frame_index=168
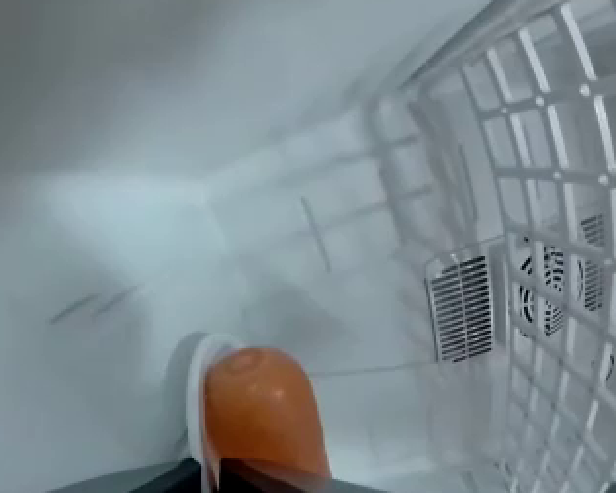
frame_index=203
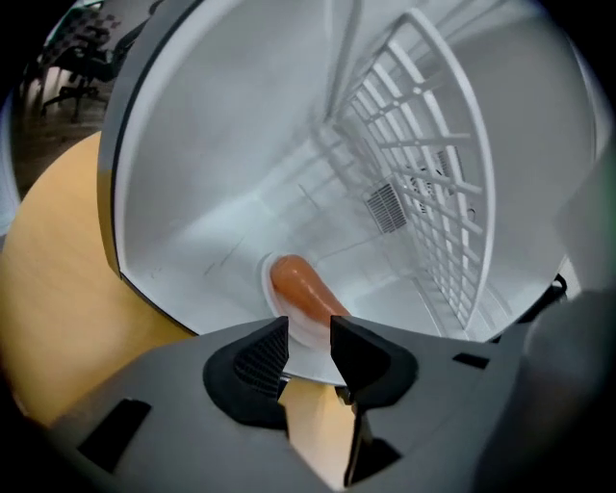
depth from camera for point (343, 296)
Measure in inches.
13.6 inches
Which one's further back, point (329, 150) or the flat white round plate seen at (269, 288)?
point (329, 150)
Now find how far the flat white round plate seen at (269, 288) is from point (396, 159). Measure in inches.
8.3 inches
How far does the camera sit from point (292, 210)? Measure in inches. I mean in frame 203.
9.8 inches
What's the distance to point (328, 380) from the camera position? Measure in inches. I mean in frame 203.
6.5 inches
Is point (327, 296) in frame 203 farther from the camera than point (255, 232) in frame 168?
no
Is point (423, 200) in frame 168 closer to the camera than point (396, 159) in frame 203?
no
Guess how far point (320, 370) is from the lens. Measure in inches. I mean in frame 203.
6.3 inches
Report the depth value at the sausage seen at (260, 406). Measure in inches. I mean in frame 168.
4.1 inches
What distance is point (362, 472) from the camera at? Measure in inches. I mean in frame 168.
10.9 inches
